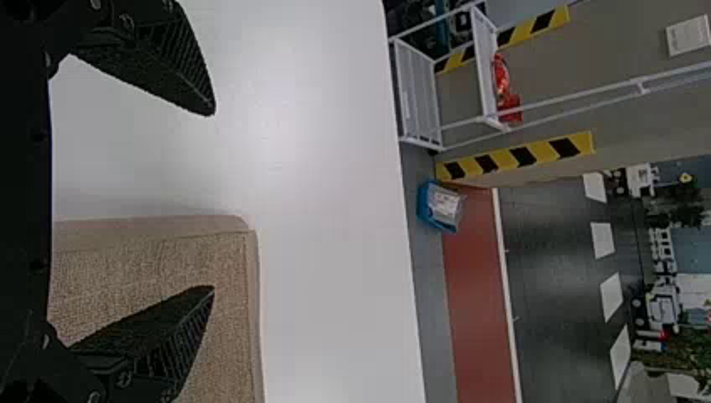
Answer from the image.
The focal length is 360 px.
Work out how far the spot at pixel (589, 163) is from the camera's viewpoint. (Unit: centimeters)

196.2

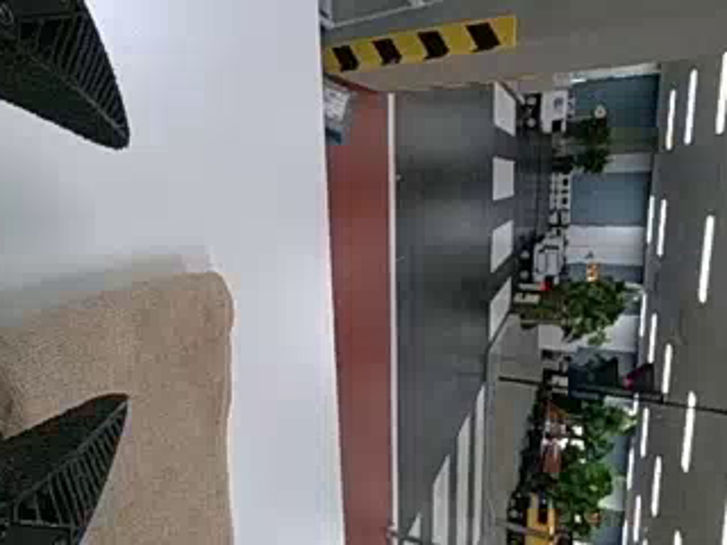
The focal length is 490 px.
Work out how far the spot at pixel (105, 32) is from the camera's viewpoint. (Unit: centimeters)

26.6

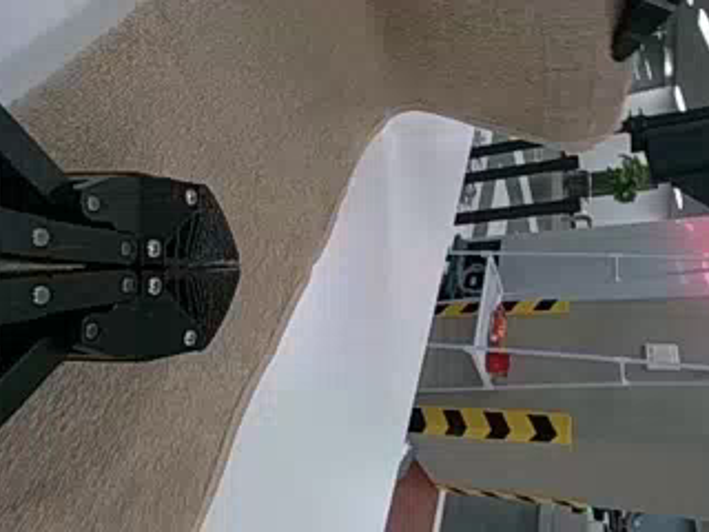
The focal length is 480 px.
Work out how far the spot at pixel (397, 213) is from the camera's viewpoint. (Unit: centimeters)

47.3

